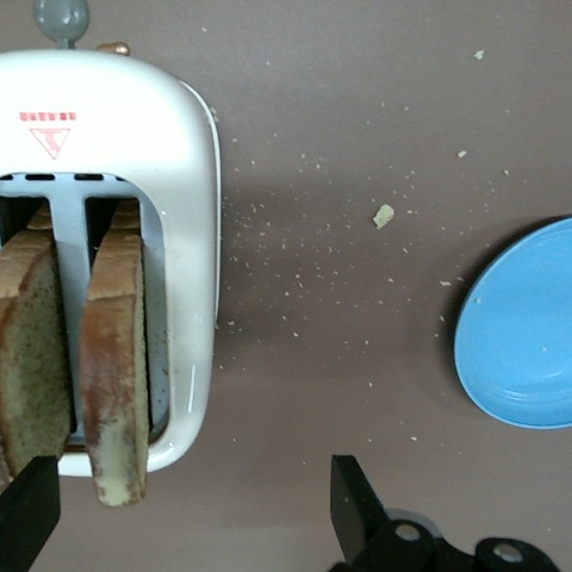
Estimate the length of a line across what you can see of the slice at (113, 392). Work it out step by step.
True size ≈ 11.7 cm
Opposite edges: (107, 232), (118, 505)
Size in the image = sqrt((118 - 107)^2 + (505 - 232)^2) = 273 px
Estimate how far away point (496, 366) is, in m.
0.414
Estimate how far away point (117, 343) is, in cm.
16.0
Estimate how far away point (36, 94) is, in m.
0.192
